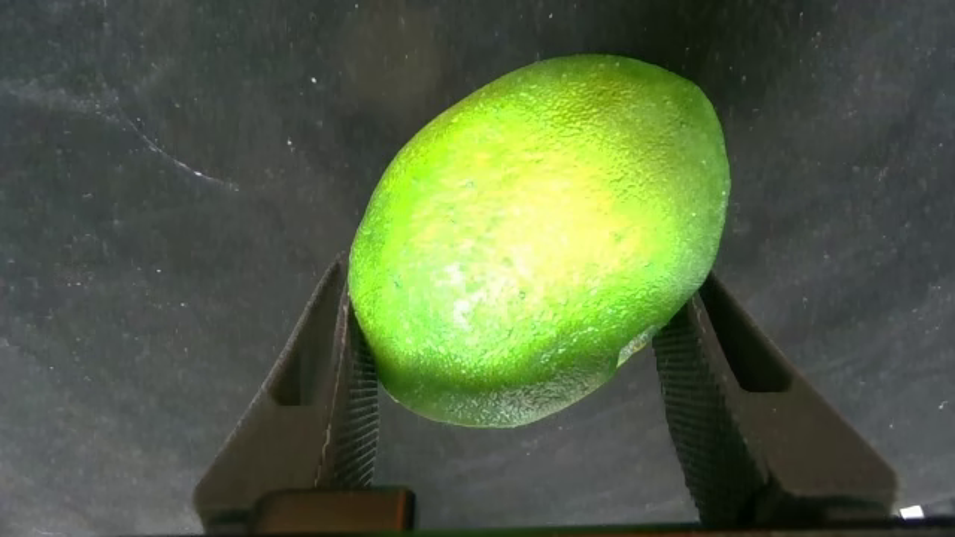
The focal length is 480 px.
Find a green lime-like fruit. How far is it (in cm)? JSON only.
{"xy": [534, 246], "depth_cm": 6.6}
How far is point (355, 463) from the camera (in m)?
0.076
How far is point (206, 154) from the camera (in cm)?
11.6
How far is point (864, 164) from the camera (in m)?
0.124
